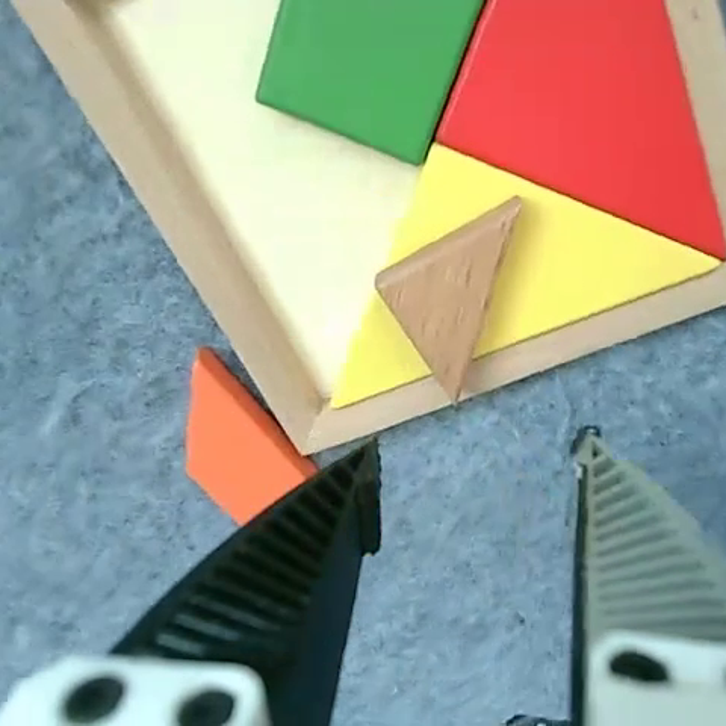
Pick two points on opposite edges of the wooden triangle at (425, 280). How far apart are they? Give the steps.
Physical size ≈ 2.2 cm
Opposite edges: (387, 269), (489, 300)
Apparent size = √((489 - 387)² + (300 - 269)²) = 107 px
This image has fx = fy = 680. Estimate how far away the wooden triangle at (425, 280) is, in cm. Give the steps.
Depth = focal length × physical size / apparent size = 680 × 2.2 / 107 = 14.0 cm
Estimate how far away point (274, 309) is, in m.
0.162
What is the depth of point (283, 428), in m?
0.172
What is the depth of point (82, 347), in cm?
17.1
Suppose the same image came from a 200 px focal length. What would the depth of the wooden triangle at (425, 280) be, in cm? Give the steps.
Depth = focal length × physical size / apparent size = 200 × 2.2 / 107 = 4.1 cm
